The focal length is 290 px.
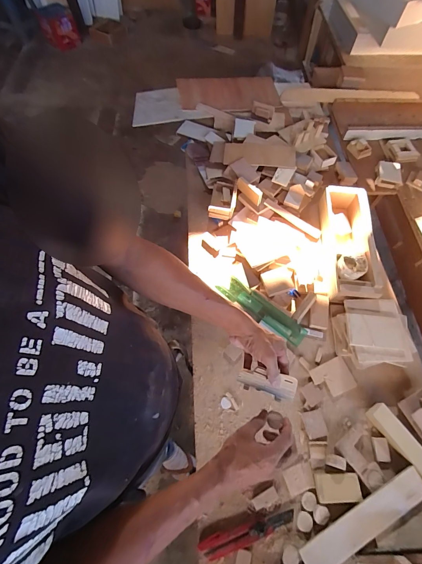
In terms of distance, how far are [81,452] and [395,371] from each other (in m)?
0.643

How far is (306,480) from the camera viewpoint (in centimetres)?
56.9

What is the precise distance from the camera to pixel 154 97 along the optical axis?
1.047 m

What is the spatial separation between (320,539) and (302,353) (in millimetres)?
317

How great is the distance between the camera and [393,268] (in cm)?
158.6

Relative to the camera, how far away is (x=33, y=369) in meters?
0.233

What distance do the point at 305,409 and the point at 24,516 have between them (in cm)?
52.6

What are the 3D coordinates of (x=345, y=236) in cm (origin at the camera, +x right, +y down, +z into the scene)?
(37.7, -13.1, 77.4)

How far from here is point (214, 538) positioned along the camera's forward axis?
541mm

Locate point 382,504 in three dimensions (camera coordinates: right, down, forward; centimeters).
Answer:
(31.1, 39.7, 53.6)

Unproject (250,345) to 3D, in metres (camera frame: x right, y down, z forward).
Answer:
(0.070, 0.107, 0.500)

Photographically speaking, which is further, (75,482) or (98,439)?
(98,439)

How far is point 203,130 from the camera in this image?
3.021 ft

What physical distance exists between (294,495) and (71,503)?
45.3 centimetres

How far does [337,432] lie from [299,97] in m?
1.035

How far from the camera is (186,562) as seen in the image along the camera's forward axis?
1153 mm

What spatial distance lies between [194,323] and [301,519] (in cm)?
42.4

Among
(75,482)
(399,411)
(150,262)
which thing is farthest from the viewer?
(399,411)

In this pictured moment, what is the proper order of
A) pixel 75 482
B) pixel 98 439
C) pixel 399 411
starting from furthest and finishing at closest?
pixel 399 411, pixel 98 439, pixel 75 482

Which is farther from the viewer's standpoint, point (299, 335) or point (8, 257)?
point (299, 335)

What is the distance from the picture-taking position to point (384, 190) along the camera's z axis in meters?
0.846

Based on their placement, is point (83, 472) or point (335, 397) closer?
point (83, 472)

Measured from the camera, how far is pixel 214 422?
614 mm
